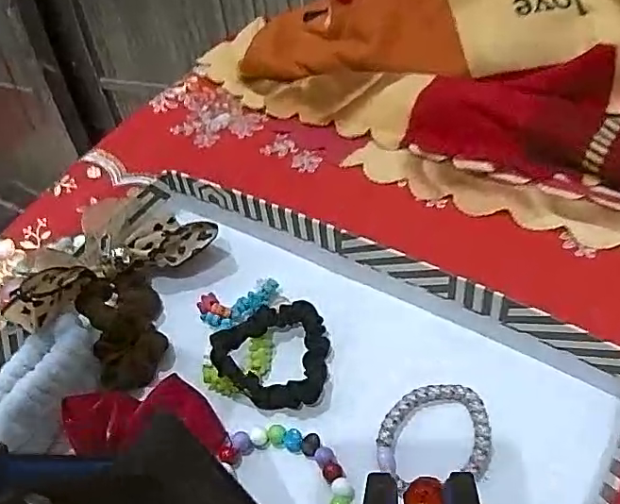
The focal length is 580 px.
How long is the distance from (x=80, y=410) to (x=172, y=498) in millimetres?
134

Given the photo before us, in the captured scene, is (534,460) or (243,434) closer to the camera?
(534,460)

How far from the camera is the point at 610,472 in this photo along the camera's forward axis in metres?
0.214

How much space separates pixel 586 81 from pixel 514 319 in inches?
9.14

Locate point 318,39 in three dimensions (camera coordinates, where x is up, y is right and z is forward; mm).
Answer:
(201, 2, 525)

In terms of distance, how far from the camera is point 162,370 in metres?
0.323

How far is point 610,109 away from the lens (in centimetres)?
39.6

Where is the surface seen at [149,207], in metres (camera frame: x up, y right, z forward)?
(0.033, -0.112, 0.396)

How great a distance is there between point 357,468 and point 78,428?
0.141 metres

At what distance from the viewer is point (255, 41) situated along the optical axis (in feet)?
1.773

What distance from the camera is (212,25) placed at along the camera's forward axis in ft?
2.986

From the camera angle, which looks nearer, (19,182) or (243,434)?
(243,434)

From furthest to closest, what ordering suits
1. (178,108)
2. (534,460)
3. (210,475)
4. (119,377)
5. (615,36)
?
1. (178,108)
2. (615,36)
3. (119,377)
4. (534,460)
5. (210,475)

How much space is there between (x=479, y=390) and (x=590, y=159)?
0.192 m

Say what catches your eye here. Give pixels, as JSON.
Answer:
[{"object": "silver bracelet", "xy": [435, 421]}]

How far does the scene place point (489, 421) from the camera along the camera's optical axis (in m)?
0.260

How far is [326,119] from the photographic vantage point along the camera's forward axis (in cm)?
46.7

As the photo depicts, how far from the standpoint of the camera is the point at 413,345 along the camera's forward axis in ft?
0.997
